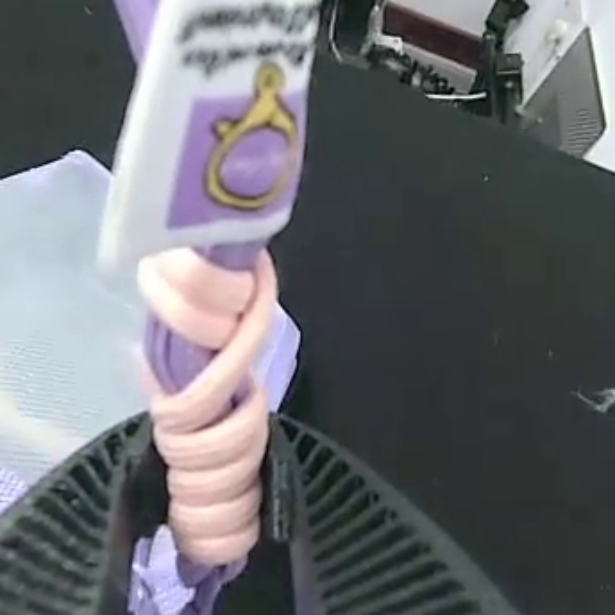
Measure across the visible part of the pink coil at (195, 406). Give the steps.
True span ≈ 1.7 cm
Opposite edges: (152, 406), (267, 406)
Span in pixels = 267 − 152 = 115 px
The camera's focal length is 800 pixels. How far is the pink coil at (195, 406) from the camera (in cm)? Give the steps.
Depth = focal length × true span ÷ span in pixels = 800 × 1.7 ÷ 115 = 11.8 cm
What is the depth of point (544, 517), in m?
0.32
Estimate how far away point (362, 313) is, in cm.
34.7
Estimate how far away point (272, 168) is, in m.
0.09
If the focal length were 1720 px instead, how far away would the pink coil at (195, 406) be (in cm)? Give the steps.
Depth = focal length × true span ÷ span in pixels = 1720 × 1.7 ÷ 115 = 25.4 cm
